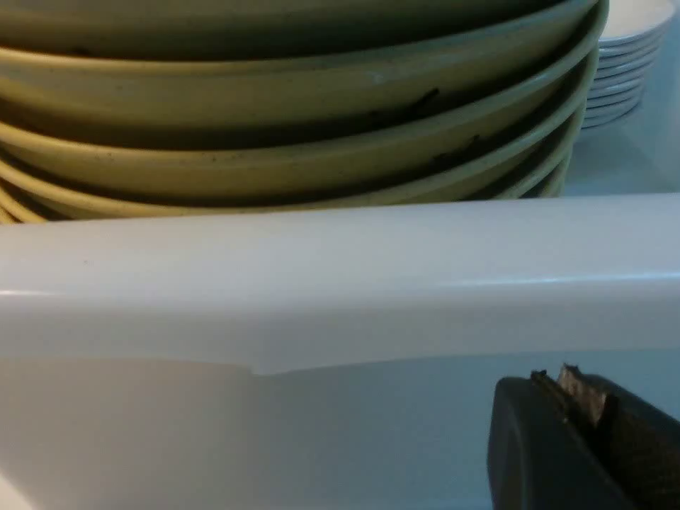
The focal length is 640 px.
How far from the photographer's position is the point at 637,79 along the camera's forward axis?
1.277 feet

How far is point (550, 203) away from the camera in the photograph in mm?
139

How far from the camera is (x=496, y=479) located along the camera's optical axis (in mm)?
115

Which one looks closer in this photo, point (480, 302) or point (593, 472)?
point (593, 472)

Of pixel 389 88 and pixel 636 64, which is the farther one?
pixel 636 64

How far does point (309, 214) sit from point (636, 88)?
327 mm

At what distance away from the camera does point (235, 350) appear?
0.413 ft

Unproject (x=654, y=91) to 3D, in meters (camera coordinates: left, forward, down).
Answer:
(-0.204, 0.431, -0.106)

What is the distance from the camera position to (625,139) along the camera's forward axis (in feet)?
1.475

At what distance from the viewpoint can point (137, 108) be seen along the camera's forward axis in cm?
15.0

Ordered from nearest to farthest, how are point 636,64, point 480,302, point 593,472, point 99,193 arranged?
1. point 593,472
2. point 480,302
3. point 99,193
4. point 636,64

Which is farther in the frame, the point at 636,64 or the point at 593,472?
the point at 636,64

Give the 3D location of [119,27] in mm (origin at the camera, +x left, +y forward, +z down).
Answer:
(47, 136, -49)

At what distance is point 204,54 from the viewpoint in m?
0.140

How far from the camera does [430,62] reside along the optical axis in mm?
144

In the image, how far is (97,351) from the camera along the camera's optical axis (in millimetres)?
128

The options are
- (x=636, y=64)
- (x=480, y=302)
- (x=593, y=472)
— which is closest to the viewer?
(x=593, y=472)

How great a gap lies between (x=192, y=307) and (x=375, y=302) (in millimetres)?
35

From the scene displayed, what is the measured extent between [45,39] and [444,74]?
0.298 ft

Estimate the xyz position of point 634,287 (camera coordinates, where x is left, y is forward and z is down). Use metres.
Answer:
(-0.053, 0.120, 0.006)

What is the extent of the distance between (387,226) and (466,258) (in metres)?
0.018

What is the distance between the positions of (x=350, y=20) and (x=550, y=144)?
0.295 feet
